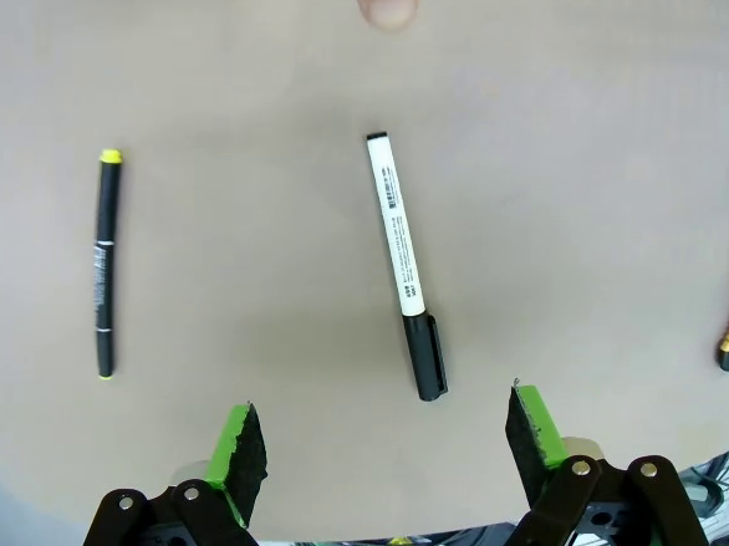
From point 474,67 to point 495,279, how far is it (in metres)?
0.103

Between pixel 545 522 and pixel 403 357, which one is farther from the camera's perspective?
pixel 403 357

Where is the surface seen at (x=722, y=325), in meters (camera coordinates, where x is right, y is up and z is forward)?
(0.235, -0.035, 0.228)

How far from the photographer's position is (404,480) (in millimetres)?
258

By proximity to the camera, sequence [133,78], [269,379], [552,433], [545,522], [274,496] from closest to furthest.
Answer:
1. [545,522]
2. [552,433]
3. [133,78]
4. [269,379]
5. [274,496]

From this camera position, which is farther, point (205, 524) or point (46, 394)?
point (46, 394)

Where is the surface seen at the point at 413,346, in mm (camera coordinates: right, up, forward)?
(24, -36, 221)

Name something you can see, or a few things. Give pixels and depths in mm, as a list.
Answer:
- marker [398,246]: 212 mm

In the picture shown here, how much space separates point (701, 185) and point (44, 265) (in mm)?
384

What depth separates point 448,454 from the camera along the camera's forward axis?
0.826 feet

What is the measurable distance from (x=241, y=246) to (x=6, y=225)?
158mm

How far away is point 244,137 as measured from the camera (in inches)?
7.90

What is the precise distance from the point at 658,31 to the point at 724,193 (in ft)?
0.334

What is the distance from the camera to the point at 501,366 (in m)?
0.234

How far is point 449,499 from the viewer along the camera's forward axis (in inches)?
10.38

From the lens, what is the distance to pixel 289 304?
224 millimetres

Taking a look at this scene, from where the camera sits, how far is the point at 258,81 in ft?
0.634

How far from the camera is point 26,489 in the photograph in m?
0.279
